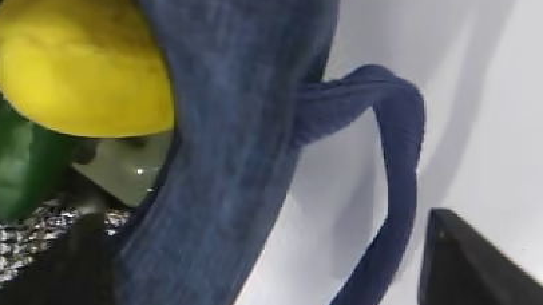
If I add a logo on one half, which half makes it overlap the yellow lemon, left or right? left
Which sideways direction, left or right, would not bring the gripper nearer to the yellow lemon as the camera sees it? right
